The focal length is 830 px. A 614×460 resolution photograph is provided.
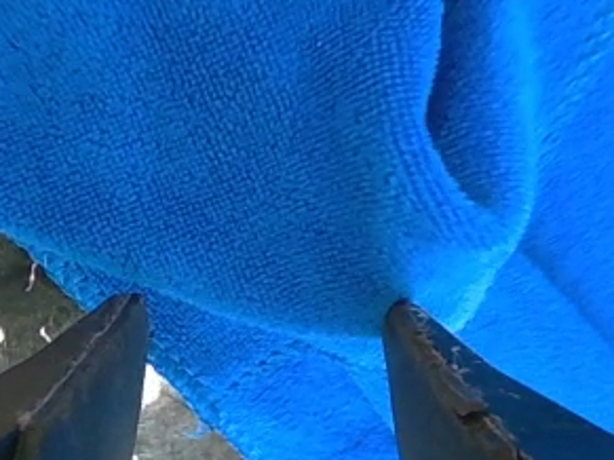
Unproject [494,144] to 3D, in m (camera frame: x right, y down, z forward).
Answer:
(0.033, -0.015, 0.144)

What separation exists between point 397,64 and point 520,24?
32 millimetres

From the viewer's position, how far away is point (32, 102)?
0.133 m

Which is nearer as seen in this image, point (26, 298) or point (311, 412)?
point (26, 298)

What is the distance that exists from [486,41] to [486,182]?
0.025 meters

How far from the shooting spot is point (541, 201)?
7.72 inches

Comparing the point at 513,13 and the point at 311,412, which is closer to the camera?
the point at 513,13

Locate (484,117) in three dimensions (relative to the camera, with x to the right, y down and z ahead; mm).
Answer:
(31, -20, 144)

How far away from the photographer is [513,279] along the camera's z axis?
0.647ft

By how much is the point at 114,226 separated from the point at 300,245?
3.2 centimetres

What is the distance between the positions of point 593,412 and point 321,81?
131 millimetres

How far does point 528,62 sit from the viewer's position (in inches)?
5.84

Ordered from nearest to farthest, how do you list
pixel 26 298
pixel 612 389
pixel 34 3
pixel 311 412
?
pixel 34 3 → pixel 26 298 → pixel 311 412 → pixel 612 389

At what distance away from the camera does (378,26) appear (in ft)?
0.418

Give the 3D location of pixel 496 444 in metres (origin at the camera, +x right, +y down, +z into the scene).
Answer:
(0.020, 0.022, 0.086)

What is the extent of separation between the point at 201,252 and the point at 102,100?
0.031 meters

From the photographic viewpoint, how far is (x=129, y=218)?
0.141 m

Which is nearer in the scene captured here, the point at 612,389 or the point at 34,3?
the point at 34,3

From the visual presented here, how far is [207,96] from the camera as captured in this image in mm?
134

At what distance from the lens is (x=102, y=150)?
137 millimetres

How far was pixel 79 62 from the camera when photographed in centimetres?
13.2

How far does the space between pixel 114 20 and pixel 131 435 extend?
0.069m

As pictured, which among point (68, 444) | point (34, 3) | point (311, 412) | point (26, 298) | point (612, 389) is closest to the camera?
point (68, 444)
